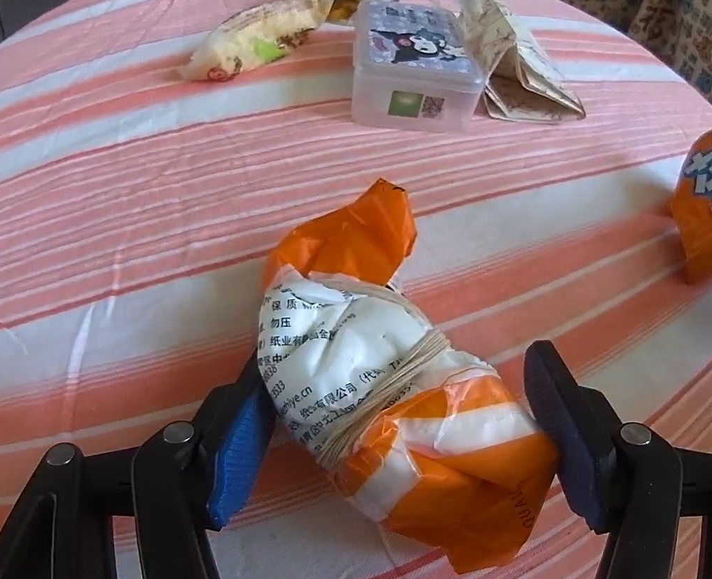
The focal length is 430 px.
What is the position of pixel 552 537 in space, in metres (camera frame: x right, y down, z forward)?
(0.054, 0.074, 0.102)

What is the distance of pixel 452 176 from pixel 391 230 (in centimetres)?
7.4

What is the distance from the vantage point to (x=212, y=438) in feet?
0.268

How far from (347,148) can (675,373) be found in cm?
16.6

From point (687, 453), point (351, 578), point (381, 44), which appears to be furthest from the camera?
point (381, 44)

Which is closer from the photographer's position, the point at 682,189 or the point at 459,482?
the point at 459,482

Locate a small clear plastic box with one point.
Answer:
(415, 72)

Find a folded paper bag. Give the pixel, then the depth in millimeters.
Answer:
(520, 66), 185 millimeters

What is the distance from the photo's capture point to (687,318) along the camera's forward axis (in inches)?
5.51

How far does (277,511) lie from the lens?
0.108m

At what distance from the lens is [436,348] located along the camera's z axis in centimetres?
9.9

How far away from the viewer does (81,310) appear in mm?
133

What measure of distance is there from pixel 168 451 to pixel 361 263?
0.236ft

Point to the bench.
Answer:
[58, 218]

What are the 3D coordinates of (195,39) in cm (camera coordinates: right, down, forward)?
(-11.0, -15.8, 23.5)

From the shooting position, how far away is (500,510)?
0.270 feet

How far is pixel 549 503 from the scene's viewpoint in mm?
108

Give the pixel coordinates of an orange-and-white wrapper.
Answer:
[402,394]

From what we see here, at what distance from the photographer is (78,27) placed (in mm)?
246

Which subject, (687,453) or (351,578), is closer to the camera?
(687,453)
